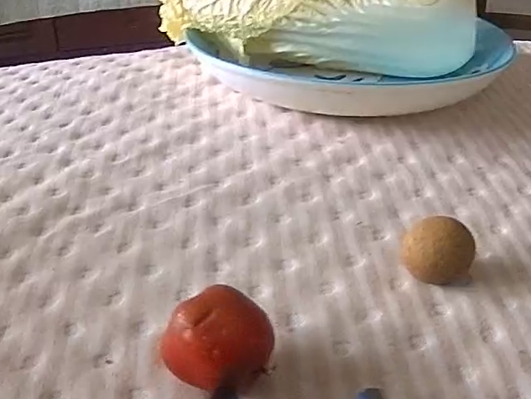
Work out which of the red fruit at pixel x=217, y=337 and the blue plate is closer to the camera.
The red fruit, by the look of it.

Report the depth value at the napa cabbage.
The camera is 13.0 in from the napa cabbage.

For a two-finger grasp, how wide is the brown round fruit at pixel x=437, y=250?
The brown round fruit at pixel x=437, y=250: about 1.1 in.

